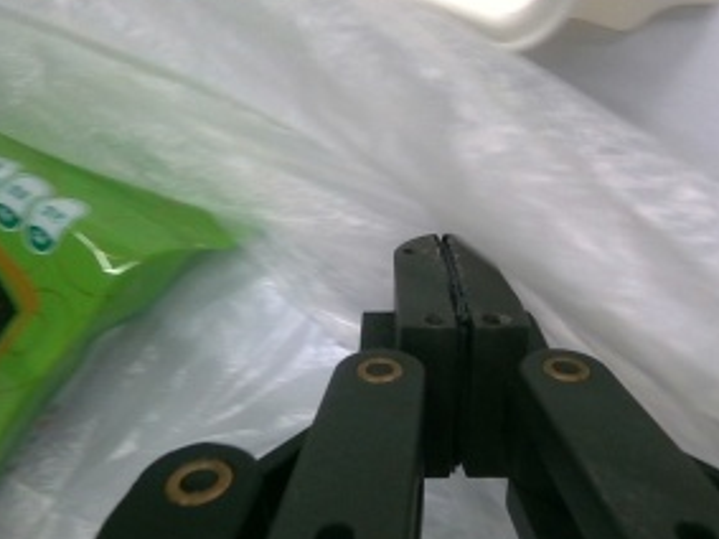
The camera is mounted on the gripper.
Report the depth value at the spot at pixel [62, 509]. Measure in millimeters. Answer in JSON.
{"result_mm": 115}
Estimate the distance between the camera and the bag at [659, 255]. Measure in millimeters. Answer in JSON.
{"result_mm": 93}
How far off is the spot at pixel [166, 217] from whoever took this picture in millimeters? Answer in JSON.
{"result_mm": 120}
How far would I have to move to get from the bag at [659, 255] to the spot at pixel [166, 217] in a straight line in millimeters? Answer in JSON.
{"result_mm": 98}
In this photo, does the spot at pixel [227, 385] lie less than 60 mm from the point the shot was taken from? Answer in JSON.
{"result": false}
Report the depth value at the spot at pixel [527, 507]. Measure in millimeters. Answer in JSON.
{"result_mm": 71}
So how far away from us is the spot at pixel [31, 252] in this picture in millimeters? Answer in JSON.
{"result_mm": 110}
